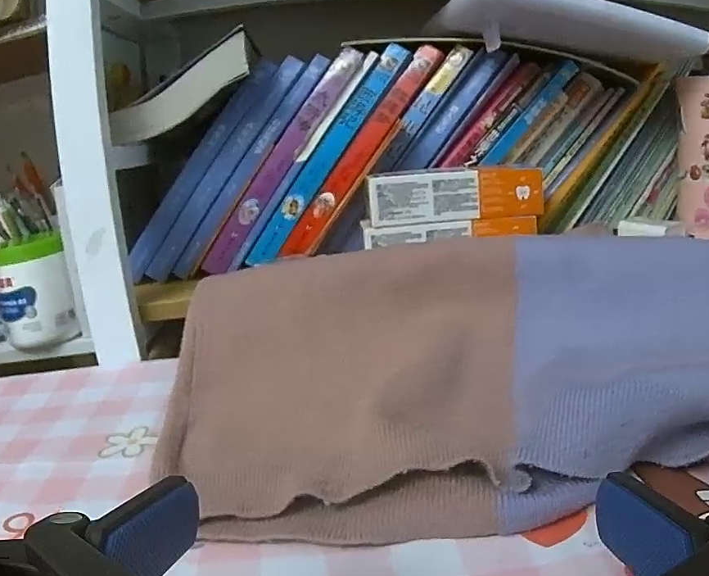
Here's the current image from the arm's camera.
Where along the depth axis is point 398,29, counting from the camera?

56.8 cm.

Estimate the real-world distance between point 147,24 and point 398,29.

25.2 cm.

Estimate, in the real 3D scene, the distance from point 340,293 to point 4,475.

23.3 cm.

Ranking point 511,126 and point 4,475 by distance from the camera, which comes out farther?

Point 511,126.

